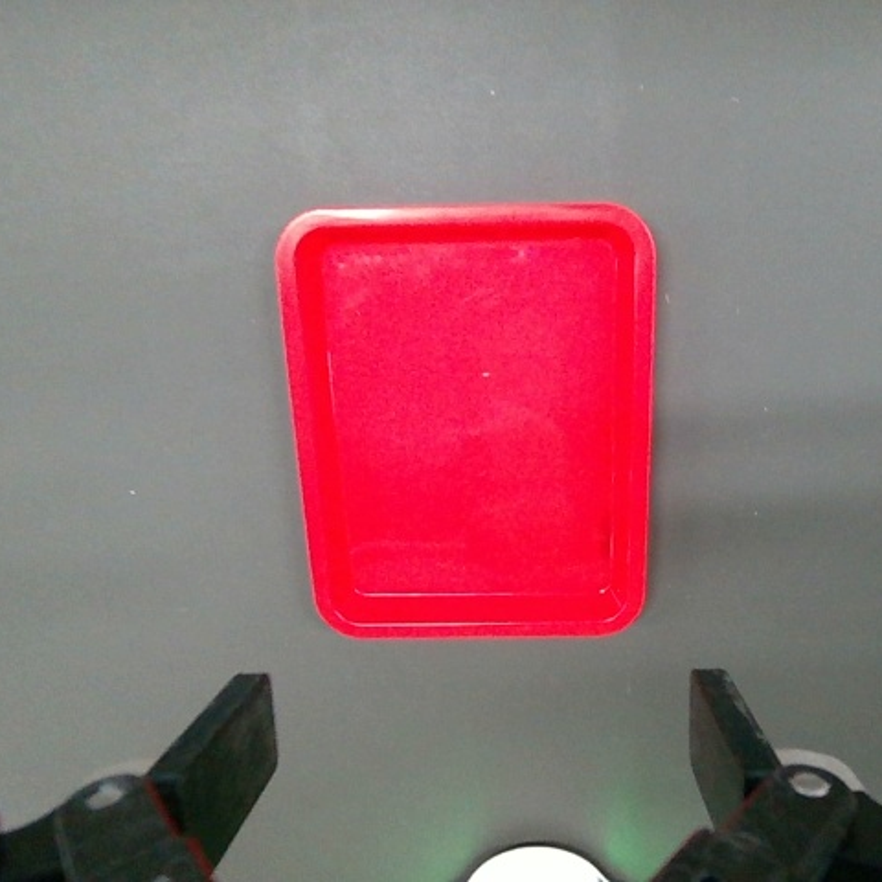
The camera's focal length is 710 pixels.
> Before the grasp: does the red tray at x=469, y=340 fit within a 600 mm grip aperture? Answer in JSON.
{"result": true}
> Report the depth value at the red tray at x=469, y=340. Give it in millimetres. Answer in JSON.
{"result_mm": 538}
